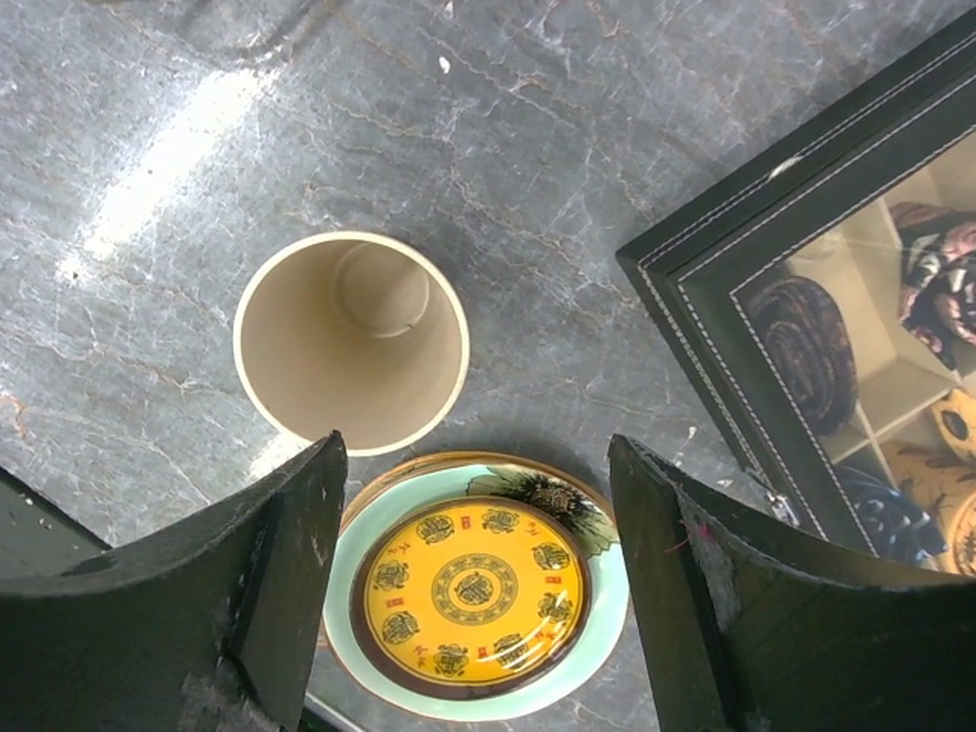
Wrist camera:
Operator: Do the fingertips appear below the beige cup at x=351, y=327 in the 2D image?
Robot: Yes.
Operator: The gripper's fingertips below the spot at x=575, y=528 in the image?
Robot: No.
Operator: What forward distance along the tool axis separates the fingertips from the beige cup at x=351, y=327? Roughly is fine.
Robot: 16 cm ahead.
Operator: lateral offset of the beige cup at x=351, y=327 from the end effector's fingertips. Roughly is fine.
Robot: Just about 7 cm left.
